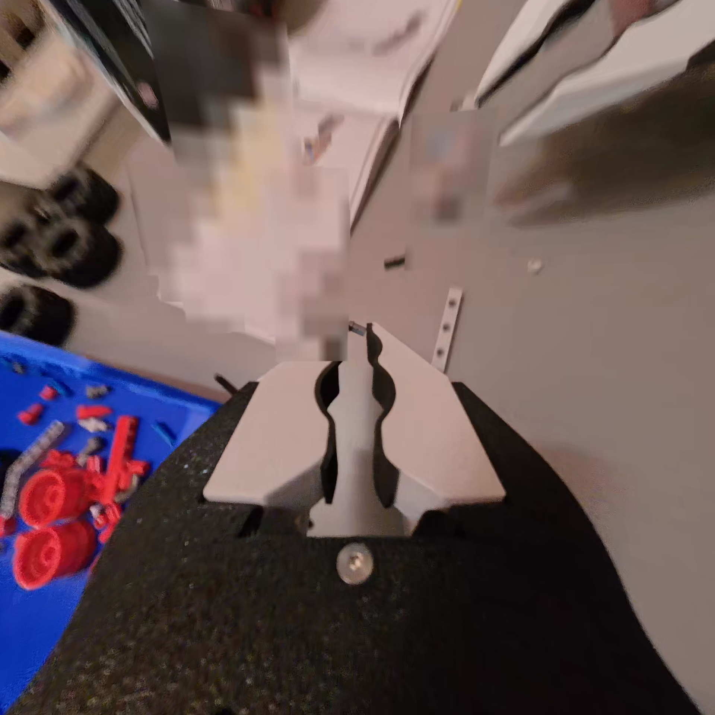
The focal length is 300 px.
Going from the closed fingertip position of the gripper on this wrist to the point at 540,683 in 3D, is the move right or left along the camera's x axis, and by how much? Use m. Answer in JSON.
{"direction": "right", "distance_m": 0.024}

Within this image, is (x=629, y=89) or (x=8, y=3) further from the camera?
(x=8, y=3)

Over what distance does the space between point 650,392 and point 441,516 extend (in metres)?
0.169

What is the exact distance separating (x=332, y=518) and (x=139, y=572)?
13.2cm

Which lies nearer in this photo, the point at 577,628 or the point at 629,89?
the point at 577,628

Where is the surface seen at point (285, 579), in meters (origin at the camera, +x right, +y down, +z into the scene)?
(-0.011, 0.036, 0.048)

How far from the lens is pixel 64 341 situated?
0.241 m

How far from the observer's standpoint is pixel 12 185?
1.021 ft

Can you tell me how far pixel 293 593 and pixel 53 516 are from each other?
0.733 feet

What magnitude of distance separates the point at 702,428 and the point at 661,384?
2.5 cm

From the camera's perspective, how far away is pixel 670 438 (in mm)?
151

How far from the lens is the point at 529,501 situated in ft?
0.208

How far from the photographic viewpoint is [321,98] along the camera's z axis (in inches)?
9.95

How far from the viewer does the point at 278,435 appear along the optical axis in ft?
0.255

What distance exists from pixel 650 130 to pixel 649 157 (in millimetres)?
22

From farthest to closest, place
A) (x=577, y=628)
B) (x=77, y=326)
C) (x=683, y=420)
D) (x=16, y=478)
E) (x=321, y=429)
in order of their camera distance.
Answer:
1. (x=77, y=326)
2. (x=16, y=478)
3. (x=683, y=420)
4. (x=321, y=429)
5. (x=577, y=628)

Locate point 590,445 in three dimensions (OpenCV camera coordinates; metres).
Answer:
(0.121, 0.046, 0.156)

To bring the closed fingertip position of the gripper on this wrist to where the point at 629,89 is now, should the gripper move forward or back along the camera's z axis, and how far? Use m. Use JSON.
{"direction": "back", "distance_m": 0.030}

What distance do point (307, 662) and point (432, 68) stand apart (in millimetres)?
355

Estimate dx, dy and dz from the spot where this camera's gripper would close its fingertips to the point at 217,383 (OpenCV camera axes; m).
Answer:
(-0.097, 0.033, 0.055)

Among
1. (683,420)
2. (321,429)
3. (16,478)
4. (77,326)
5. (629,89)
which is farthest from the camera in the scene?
(77,326)

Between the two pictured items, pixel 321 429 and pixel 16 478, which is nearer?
pixel 321 429

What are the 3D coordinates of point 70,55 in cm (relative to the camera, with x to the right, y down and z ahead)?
(-32.8, -34.5, 34.3)

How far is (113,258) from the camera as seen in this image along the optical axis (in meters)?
0.251

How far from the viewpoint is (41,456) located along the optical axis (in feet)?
0.679

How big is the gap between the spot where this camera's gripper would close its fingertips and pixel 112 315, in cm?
21.6

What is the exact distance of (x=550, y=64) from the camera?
8.94 inches
